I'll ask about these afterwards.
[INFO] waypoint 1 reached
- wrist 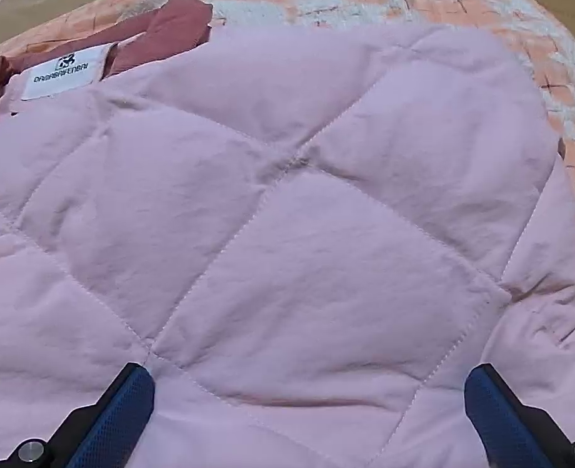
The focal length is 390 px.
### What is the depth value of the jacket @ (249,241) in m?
0.109 m

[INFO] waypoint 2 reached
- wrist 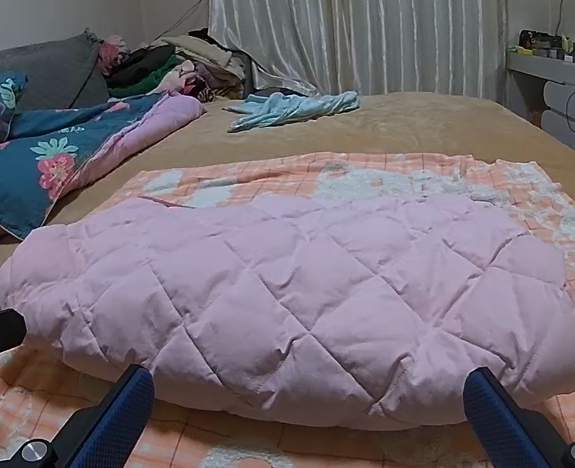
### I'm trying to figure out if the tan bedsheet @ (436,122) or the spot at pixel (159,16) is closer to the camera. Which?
The tan bedsheet @ (436,122)

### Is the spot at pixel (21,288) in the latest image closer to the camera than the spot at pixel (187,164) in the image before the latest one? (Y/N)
N

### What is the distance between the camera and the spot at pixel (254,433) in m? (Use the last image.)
0.276 m

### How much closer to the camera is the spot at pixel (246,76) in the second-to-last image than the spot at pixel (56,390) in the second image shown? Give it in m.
0.187 m

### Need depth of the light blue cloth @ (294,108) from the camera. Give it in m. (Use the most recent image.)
1.305 m

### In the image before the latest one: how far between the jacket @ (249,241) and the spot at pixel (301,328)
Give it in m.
0.029 m

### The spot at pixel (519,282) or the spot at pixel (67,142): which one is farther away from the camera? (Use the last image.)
The spot at pixel (67,142)

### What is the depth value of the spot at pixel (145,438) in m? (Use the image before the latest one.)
0.088 m

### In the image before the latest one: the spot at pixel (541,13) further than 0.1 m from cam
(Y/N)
Y

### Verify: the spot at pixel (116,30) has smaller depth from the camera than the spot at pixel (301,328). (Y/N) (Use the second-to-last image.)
N

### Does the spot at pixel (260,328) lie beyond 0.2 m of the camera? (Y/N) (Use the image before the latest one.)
N

